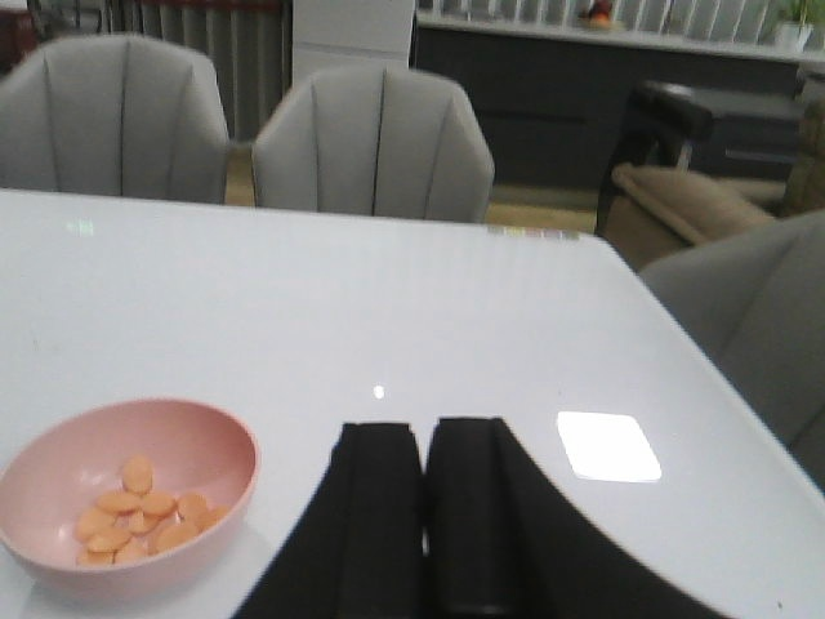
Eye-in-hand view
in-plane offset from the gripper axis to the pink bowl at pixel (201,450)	14.0cm to the left, 17.1cm down
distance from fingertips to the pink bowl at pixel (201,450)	33.8cm
